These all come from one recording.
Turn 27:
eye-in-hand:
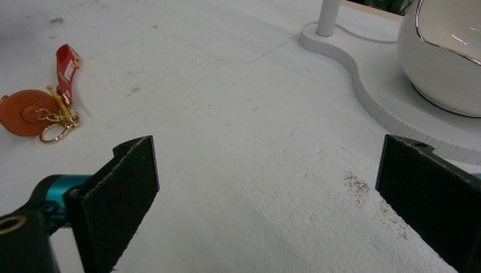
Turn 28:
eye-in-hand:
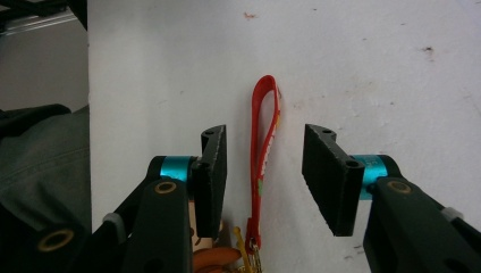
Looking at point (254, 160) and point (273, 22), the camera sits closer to point (254, 160).
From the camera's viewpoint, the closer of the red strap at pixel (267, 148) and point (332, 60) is the red strap at pixel (267, 148).
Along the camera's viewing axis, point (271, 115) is 6.9 inches out.
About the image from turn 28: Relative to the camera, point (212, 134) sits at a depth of 3.9 inches.
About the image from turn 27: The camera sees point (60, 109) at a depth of 8.6 inches.
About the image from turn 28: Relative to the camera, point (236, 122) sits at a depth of 7.0 inches.
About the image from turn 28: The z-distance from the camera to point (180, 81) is 7.7 inches.
